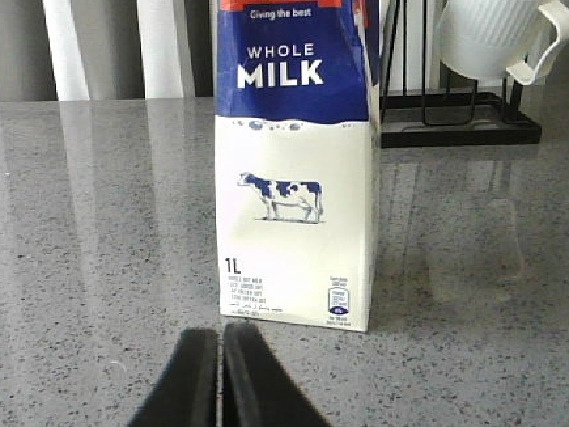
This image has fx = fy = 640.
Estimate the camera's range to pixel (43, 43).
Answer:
776 mm
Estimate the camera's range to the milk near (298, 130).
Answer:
274 mm
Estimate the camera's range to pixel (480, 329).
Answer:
324 mm
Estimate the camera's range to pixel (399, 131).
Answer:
575 mm
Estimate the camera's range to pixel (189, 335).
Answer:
107 mm
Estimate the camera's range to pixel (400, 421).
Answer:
265 mm
